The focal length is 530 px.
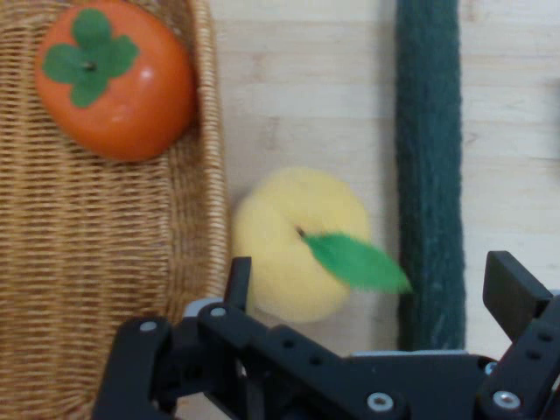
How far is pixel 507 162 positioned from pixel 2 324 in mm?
317

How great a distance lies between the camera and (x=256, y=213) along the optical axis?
10.14 inches

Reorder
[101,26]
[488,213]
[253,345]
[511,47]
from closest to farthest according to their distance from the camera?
[253,345] < [101,26] < [488,213] < [511,47]

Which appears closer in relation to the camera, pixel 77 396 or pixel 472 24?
pixel 77 396

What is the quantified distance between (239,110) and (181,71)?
0.065 metres

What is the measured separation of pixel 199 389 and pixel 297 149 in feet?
0.725

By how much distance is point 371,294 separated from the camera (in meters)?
0.307

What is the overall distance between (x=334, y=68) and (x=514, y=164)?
12.9cm

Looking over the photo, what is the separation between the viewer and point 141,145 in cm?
29.7

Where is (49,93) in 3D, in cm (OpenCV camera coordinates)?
(-12.3, -6.2, 28.5)

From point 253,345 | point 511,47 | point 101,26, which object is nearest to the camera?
point 253,345

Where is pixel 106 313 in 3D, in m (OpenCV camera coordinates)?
(-0.102, 0.061, 0.312)

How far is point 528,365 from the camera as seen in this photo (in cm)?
10.2

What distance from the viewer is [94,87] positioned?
27.9 cm

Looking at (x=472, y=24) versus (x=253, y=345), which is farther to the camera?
(x=472, y=24)

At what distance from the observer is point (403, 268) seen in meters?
0.293

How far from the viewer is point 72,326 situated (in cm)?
31.1

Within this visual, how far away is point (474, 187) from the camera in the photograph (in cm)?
32.2

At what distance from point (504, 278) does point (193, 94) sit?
19.8 cm

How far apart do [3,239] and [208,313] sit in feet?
0.810

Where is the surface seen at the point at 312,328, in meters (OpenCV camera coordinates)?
(0.018, 0.069, 0.304)

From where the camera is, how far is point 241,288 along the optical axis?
15.6 centimetres
